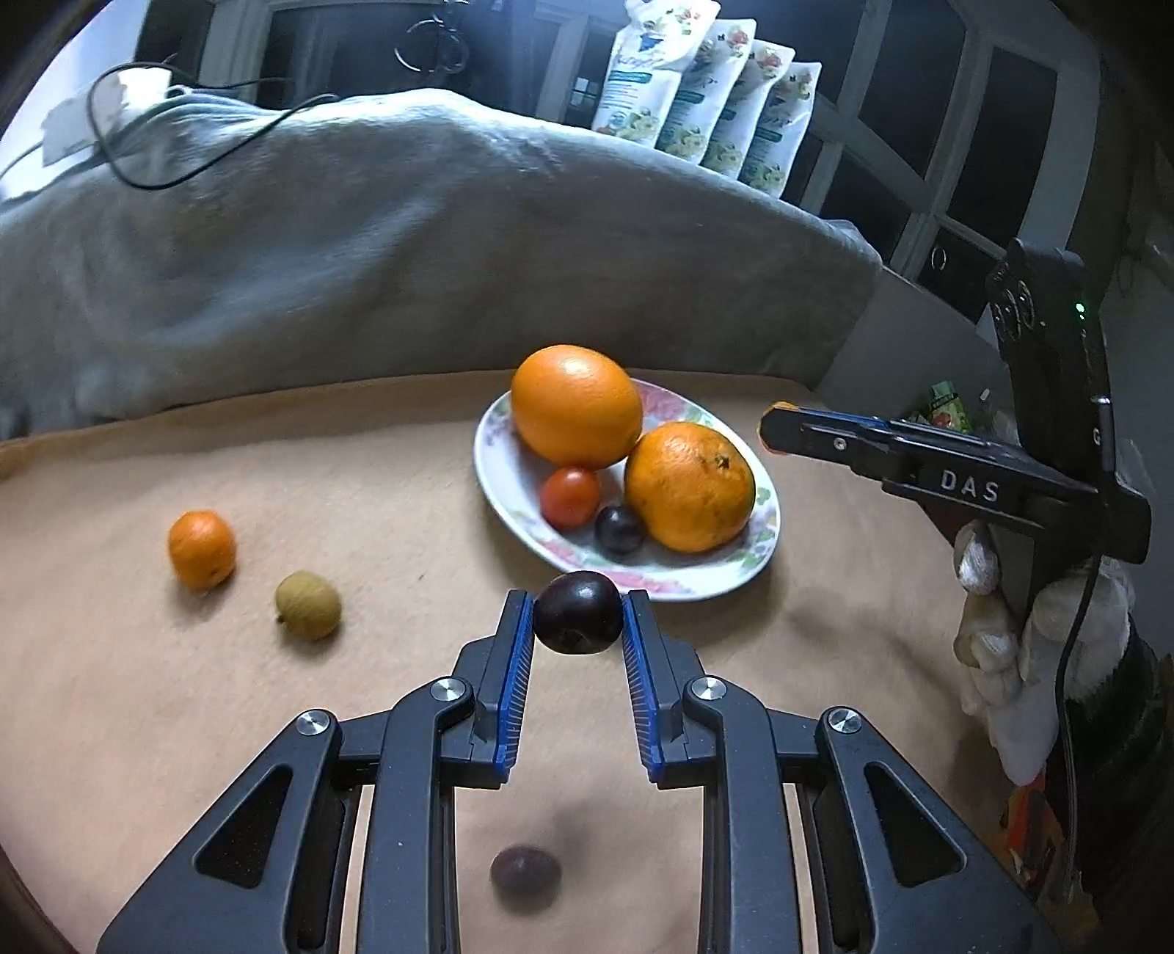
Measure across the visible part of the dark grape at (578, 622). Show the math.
Physical size ~ 2.3 cm
Edge pixels: (575, 572), (580, 655)
Size in pixels = sqrt((580 - 575)**2 + (655 - 572)**2) = 83 px
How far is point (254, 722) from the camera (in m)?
0.126
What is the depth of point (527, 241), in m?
0.235
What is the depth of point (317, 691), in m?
0.146
